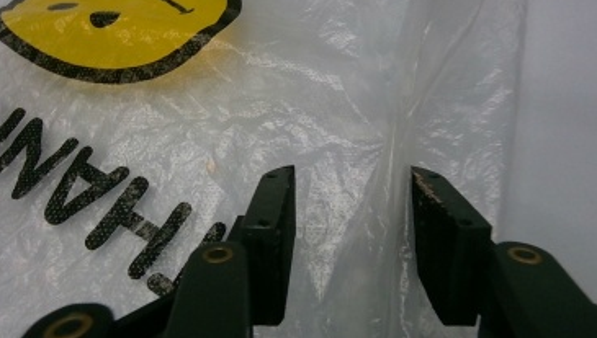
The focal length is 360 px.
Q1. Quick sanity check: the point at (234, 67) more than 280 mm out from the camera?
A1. No.

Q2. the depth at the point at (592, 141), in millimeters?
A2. Approx. 120 mm.

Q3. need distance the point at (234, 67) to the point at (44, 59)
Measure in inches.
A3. Approx. 3.1 in.

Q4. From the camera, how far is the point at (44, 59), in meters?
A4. Approx. 0.142 m.

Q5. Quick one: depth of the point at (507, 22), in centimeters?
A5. Approx. 13.5 cm.

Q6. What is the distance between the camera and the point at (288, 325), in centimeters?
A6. Approx. 8.2 cm.

